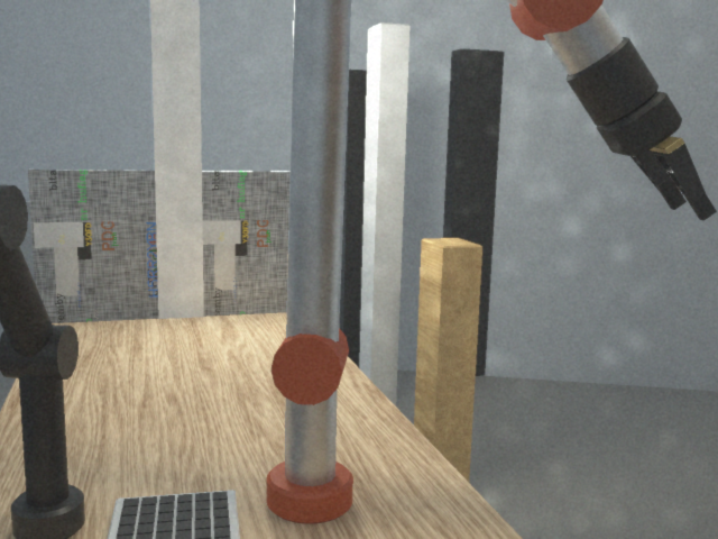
Q: does the surface at column 248, row 396 sit further than 33 in away from the lens
Yes or no?
A: yes
Q: does the surface at column 374, row 53 sit further than 100 in away from the lens
Yes or no?
A: no
Q: does the surface at column 178, row 292 sit further than 40 in away from the lens
Yes or no?
A: yes
Q: does the surface at column 9, row 473 sit further than 19 in away from the lens
Yes or no?
A: yes
Q: does the surface at column 269, row 491 sit further than 10 in away from the lens
Yes or no?
A: yes
